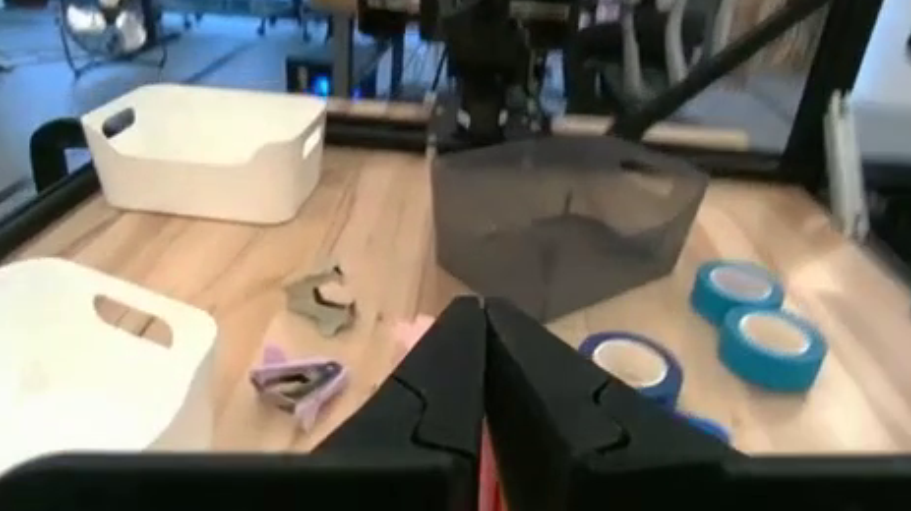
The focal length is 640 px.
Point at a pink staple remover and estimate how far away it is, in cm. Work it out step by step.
Position in the image: (300, 384)
Edge pixels: (265, 351), (328, 401)
Size in the image = √((328 − 265)² + (401 − 351)²) = 80 px
Physical size ≈ 4.8 cm
Distance from the camera = focal length × physical size ÷ size in the image = 640 × 4.8 ÷ 80 = 38.4 cm
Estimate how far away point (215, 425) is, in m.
0.349
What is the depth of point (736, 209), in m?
0.651
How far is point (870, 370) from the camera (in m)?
0.424
